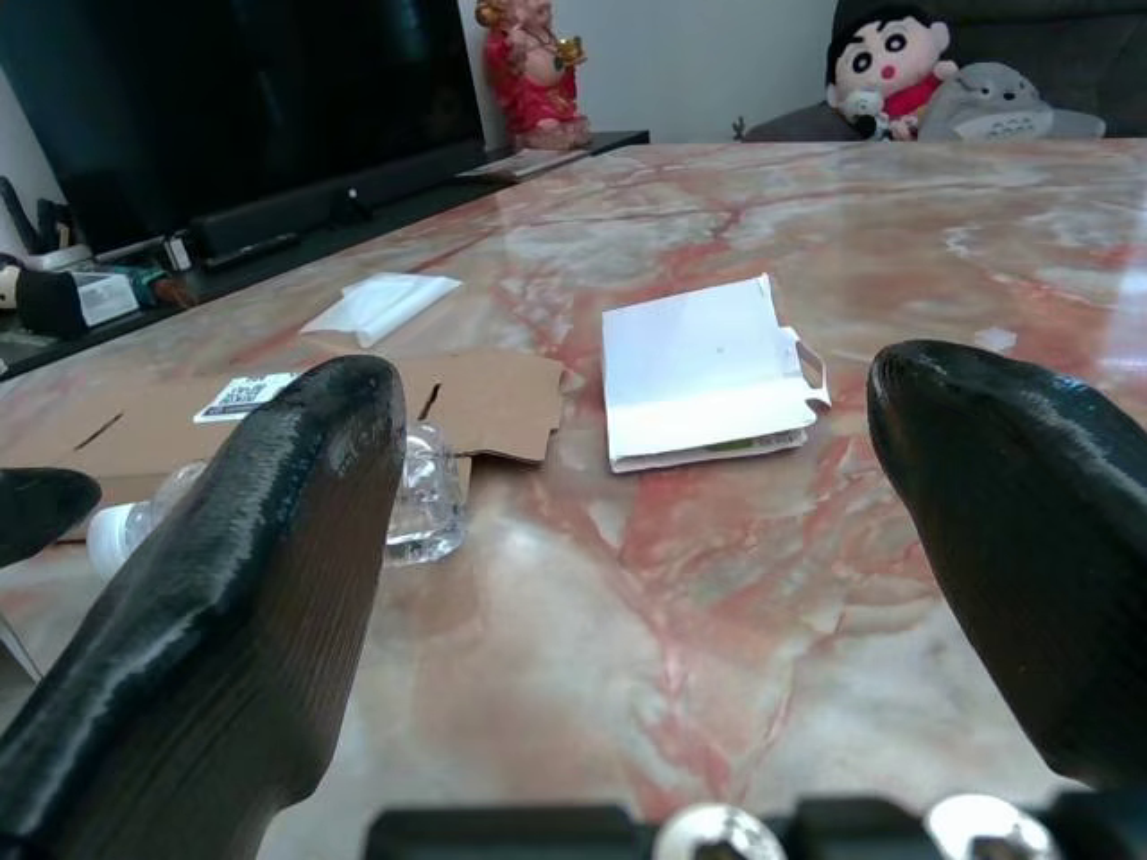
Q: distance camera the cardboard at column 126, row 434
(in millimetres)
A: About 393 millimetres
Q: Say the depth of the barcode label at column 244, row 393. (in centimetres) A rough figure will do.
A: About 42 centimetres
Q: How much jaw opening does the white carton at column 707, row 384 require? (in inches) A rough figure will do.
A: About 4 inches
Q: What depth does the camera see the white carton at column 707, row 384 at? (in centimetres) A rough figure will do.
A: About 34 centimetres
